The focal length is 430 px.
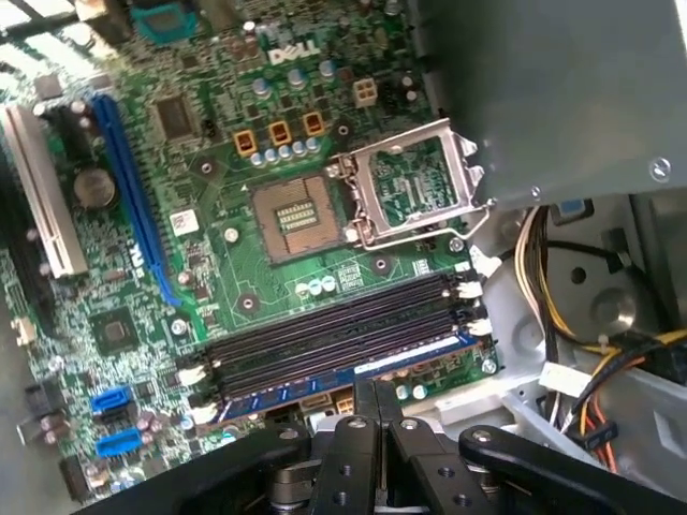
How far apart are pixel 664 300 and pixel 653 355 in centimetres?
7.5

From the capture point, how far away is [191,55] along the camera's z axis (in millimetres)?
218

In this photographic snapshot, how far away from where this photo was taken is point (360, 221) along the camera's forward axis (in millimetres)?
227

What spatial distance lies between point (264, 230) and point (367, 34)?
0.117m

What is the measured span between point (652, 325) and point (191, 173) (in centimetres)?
28.4

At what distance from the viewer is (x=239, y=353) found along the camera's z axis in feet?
0.733

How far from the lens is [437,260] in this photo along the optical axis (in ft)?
0.768

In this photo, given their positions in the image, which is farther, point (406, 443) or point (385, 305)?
point (385, 305)

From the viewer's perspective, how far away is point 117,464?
0.743 ft

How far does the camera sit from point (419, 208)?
232mm

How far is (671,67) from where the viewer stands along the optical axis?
0.097 metres

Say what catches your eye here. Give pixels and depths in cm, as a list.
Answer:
- ram (311, 383): 21.7 cm

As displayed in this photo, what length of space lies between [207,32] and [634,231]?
268 mm

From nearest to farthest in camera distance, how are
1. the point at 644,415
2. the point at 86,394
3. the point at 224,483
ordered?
the point at 224,483 → the point at 644,415 → the point at 86,394

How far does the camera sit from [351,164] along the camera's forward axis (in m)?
0.222

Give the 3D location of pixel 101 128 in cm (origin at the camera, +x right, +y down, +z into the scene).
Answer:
(-12.1, -6.7, 21.0)

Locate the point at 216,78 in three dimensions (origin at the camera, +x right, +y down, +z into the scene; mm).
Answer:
(-67, -96, 220)

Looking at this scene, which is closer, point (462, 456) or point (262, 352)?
point (462, 456)
